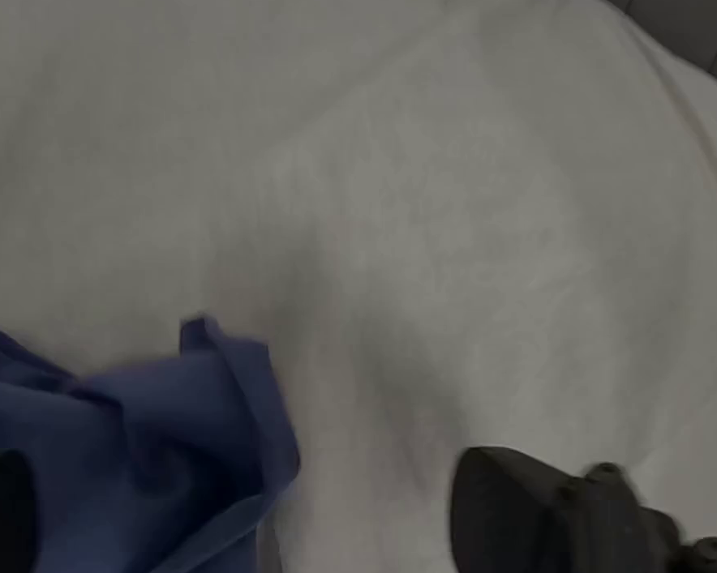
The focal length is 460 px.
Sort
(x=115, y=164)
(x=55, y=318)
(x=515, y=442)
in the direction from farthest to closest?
(x=115, y=164) > (x=515, y=442) > (x=55, y=318)

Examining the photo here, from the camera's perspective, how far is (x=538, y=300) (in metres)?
0.207

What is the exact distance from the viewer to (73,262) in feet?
0.541

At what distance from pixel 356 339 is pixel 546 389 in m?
0.084

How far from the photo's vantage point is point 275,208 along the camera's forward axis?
202mm

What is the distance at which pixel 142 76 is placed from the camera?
0.787ft

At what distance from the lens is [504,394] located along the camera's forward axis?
18.0 cm

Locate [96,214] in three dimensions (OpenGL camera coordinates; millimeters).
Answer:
(-116, 31, -179)

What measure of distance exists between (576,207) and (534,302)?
0.079m

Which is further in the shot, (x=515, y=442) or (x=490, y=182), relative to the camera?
(x=490, y=182)

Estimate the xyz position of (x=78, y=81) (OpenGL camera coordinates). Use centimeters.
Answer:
(-17.0, 12.8, -22.8)

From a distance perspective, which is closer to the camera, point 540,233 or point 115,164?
point 115,164

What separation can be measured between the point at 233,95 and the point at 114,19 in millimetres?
155

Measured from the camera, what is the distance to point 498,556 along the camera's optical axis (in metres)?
0.064

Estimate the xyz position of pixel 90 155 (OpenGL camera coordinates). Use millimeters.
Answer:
(-133, 66, -197)

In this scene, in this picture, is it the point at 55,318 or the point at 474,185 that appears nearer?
the point at 55,318

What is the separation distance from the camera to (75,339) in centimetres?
14.9

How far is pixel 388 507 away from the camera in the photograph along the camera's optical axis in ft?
0.490

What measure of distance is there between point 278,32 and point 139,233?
0.203 meters

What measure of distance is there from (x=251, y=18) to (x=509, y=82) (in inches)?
7.88

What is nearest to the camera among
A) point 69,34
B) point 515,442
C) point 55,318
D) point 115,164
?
point 55,318

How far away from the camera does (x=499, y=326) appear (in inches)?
7.72

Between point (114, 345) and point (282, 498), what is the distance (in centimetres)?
8.2
